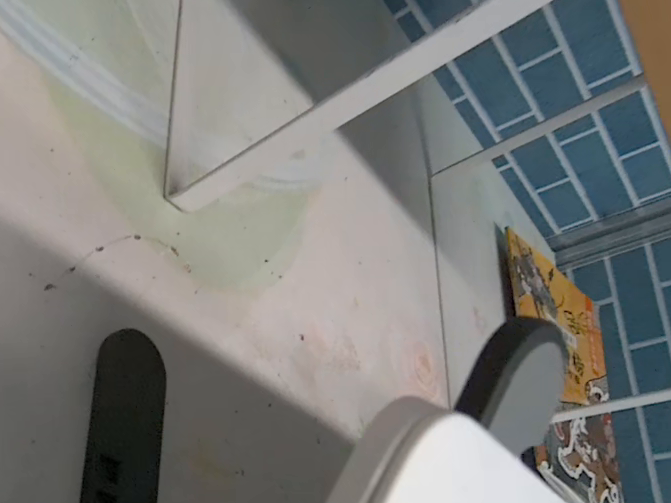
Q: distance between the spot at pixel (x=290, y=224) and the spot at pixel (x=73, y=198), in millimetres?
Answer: 143
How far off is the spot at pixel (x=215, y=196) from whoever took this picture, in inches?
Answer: 10.4
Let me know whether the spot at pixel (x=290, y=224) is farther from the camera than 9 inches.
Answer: yes
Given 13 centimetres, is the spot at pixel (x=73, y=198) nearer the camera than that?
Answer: no
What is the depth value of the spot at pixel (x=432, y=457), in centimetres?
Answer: 10.3
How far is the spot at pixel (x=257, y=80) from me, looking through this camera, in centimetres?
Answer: 35.7
